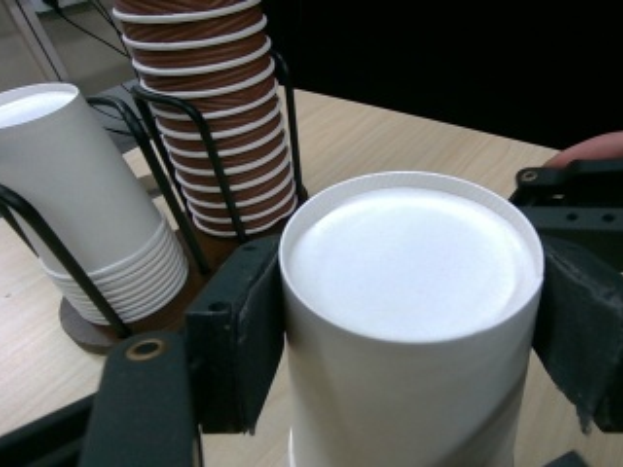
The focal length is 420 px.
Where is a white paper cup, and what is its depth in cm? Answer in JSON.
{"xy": [413, 257], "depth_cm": 8.8}
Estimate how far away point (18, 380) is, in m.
0.257
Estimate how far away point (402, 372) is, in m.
0.074
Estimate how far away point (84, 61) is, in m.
1.354
